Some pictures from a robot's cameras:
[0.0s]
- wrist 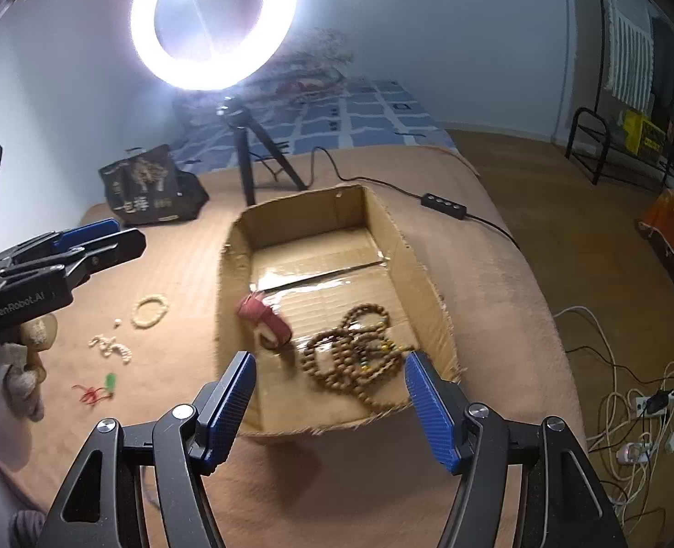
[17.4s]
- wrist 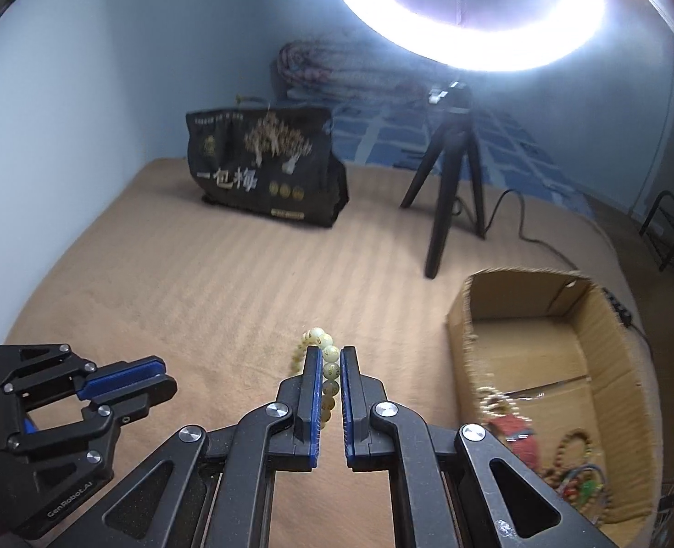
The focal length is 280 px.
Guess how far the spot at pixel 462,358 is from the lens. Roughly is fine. About 183 mm.
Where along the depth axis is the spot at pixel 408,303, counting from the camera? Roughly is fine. 267 mm, roughly.
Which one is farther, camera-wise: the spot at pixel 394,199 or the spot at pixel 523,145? I'd go with the spot at pixel 523,145.
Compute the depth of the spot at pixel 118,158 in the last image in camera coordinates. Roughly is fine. I'd estimate 424 mm.
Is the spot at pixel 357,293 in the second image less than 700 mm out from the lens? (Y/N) Y
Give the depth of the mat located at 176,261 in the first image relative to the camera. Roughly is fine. That's 377 mm.
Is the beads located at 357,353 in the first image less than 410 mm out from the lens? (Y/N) Y
